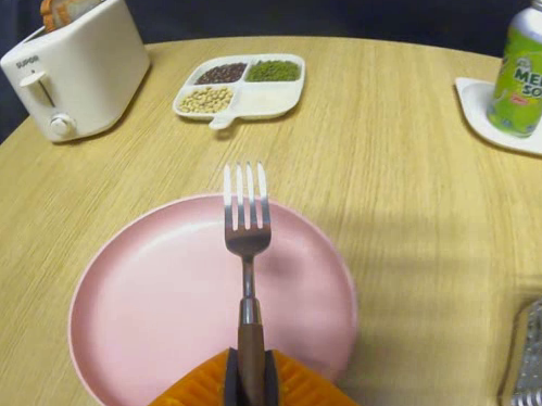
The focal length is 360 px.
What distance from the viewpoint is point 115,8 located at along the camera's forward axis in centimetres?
40.2

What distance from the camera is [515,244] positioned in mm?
250

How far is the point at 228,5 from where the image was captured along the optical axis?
0.652m

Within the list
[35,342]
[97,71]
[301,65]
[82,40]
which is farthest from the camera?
[301,65]

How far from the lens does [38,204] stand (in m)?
0.358

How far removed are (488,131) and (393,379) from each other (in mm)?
310

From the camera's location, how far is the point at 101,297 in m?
0.248

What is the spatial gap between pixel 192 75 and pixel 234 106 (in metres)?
0.125

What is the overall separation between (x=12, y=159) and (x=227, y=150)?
1.164 ft

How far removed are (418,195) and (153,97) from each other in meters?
0.396

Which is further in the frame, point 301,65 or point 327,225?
point 301,65

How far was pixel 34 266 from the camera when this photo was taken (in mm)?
297

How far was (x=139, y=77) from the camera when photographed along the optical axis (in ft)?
1.627

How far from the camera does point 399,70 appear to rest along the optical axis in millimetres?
461

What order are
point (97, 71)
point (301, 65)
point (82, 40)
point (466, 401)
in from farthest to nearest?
1. point (301, 65)
2. point (97, 71)
3. point (82, 40)
4. point (466, 401)

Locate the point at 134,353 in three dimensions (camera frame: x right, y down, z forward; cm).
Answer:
(-9.8, 12.5, 22.3)

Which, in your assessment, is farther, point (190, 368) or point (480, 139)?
point (480, 139)

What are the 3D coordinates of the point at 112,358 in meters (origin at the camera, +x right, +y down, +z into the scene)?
(-0.113, 0.129, 0.216)

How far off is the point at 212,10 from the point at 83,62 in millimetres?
453

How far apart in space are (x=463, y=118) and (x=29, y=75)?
522mm

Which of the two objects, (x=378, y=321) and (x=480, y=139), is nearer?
(x=378, y=321)

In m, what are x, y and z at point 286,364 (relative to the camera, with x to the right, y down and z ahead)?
(0.007, 0.071, 0.124)

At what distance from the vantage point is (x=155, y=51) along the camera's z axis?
2.040ft
